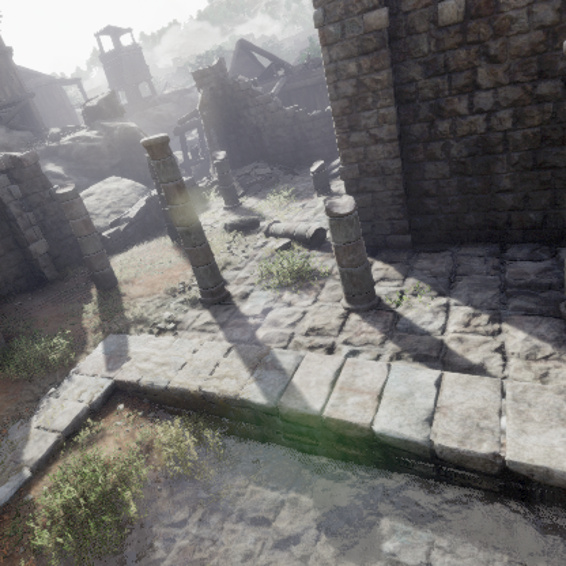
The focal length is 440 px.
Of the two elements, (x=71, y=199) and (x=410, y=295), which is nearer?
(x=410, y=295)

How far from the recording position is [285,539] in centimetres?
528

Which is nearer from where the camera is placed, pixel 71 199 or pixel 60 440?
pixel 60 440

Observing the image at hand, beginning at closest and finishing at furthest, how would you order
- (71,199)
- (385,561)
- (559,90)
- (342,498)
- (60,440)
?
1. (385,561)
2. (342,498)
3. (60,440)
4. (559,90)
5. (71,199)

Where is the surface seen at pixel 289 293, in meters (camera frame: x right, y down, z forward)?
(0.08, 0.20, 9.78)

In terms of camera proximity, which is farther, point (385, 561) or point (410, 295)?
point (410, 295)

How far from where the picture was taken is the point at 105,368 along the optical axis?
8.24m

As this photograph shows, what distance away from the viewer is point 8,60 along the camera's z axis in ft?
81.2

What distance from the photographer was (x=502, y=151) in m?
9.02

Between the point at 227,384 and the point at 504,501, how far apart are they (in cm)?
373

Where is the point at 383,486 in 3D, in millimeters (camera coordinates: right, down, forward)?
(1164, 2444, 5662)

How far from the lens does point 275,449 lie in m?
6.42

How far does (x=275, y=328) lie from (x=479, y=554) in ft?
15.6

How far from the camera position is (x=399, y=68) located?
882cm

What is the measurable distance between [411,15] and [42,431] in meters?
9.99

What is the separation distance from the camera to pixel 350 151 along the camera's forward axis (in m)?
9.79

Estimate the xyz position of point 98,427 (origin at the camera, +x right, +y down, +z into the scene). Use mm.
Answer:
(-3067, 2383, 7003)

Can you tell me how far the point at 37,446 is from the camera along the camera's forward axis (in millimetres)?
6711

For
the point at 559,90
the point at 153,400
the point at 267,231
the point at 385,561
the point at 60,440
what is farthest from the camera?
the point at 267,231

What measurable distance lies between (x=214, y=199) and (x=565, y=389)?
1549cm

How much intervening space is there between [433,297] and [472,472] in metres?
3.75

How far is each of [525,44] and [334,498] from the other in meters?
8.07

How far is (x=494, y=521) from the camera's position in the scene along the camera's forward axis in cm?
511
